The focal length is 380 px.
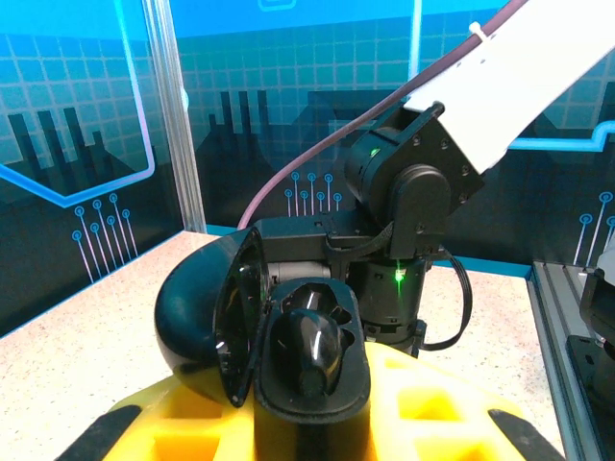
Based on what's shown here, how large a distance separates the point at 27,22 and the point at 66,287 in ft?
1.382

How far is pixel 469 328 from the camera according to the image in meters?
0.502

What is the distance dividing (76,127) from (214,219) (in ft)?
1.181

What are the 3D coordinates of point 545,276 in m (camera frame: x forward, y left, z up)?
(0.610, -0.392, -0.076)

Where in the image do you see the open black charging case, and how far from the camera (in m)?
(288, 337), 0.062 m

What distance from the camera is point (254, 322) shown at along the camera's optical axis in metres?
0.076

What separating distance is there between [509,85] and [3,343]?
675 mm

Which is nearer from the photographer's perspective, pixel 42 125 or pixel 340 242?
pixel 340 242

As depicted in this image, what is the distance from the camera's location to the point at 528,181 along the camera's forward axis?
615 millimetres

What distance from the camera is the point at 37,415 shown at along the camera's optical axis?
40.7cm

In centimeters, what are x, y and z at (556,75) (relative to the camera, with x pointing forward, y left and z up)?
(21.4, -14.5, 9.0)

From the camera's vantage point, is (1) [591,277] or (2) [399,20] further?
(2) [399,20]

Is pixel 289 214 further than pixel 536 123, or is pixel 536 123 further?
pixel 289 214

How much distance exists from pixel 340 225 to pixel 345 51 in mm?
502

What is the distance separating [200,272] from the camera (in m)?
0.068

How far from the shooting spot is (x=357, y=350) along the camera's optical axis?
69mm

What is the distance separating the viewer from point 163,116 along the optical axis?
0.809 m

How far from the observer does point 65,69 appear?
609 mm
